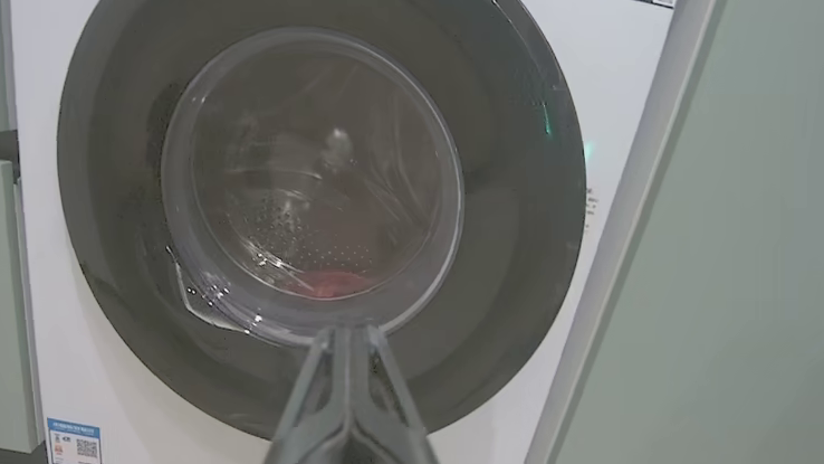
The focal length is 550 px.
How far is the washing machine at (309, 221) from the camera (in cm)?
57.1
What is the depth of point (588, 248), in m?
0.561
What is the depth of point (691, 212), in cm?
55.2
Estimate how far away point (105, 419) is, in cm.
68.0
